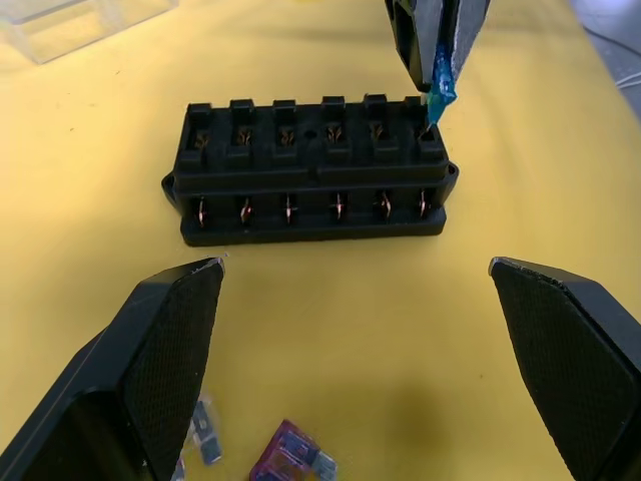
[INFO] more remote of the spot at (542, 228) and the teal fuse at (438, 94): the spot at (542, 228)
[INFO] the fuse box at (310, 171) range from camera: 12.9 cm
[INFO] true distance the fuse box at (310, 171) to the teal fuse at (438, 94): 4.5 cm
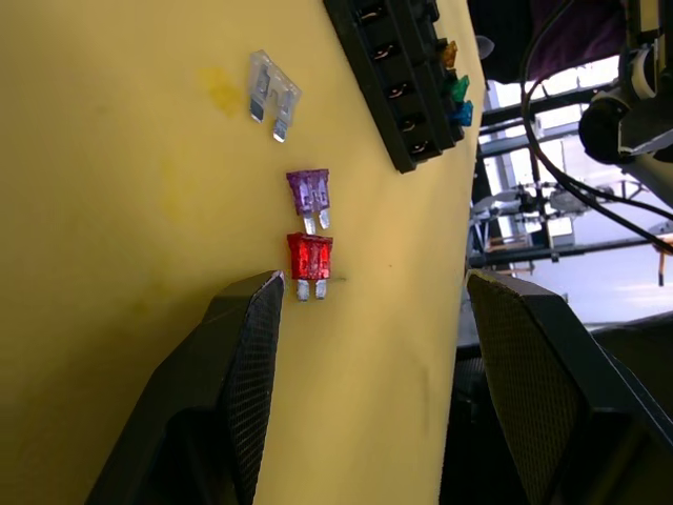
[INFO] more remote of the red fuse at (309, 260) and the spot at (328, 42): the spot at (328, 42)
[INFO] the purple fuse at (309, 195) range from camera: 12.2 cm
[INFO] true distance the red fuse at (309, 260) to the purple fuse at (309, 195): 2.0 cm
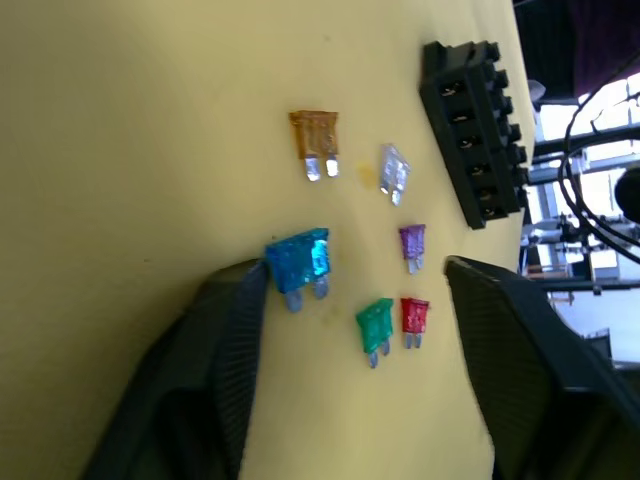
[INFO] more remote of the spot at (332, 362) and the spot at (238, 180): the spot at (332, 362)
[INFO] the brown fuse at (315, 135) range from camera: 11.0 cm
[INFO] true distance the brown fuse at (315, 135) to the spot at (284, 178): 1.8 cm
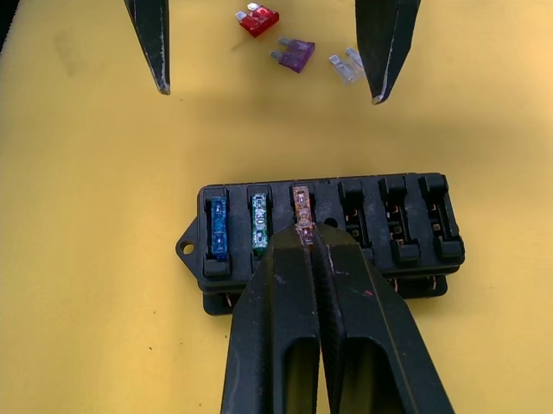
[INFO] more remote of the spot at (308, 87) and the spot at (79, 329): the spot at (308, 87)
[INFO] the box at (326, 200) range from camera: 11.9 cm
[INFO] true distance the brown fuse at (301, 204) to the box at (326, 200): 0.9 cm
